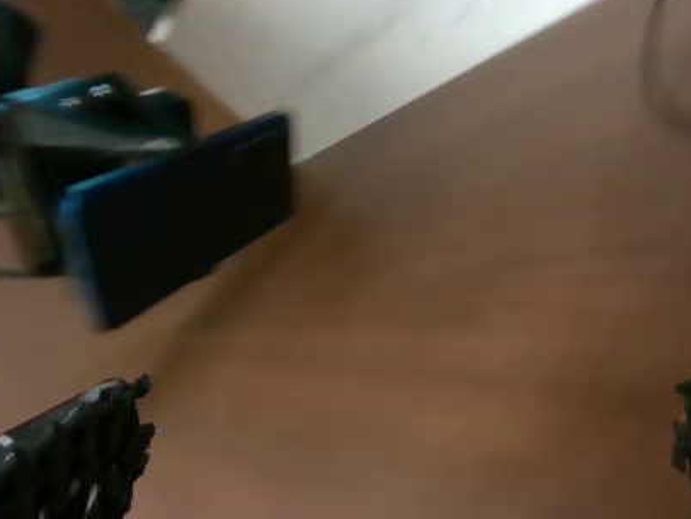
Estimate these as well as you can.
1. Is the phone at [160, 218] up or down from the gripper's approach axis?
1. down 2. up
1
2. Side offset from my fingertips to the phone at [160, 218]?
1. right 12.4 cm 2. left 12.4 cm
2
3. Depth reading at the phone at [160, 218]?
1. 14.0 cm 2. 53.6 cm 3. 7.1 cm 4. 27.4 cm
4
